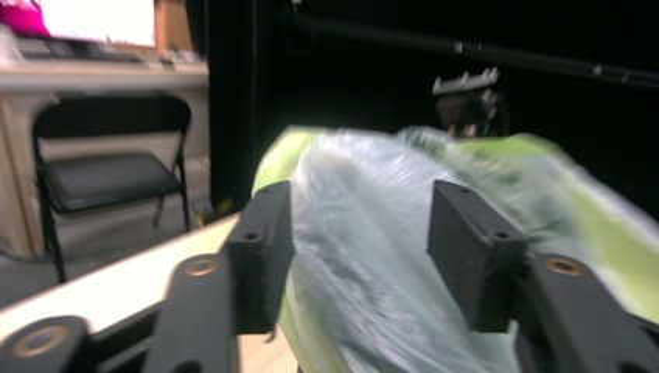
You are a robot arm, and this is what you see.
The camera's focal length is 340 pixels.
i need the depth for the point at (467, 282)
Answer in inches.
3.1 inches, roughly.
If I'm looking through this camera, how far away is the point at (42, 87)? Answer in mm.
About 1180 millimeters from the camera.
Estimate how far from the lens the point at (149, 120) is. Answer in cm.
That's 110.6 centimeters.
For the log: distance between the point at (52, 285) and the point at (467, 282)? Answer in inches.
Just about 63.8 inches.
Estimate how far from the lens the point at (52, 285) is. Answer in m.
Roughly 1.246 meters.
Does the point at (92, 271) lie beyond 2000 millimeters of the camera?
No
